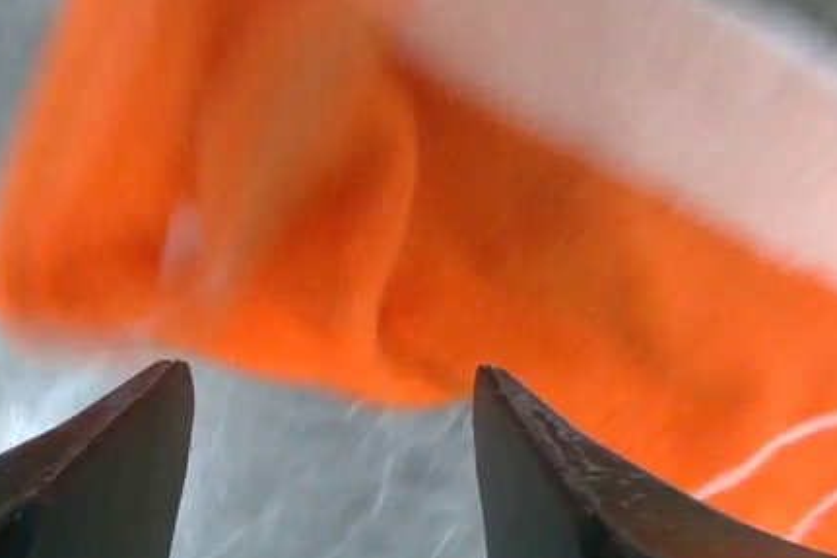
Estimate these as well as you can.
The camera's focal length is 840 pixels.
Does the extended centerline of the gripper come within 2cm of the orange towel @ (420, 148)? Return JSON.

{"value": false}

What's the approach-axis offset to the orange towel from the fingertips (centimeters)? A rough figure will do. Return JSON.

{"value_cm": 10}

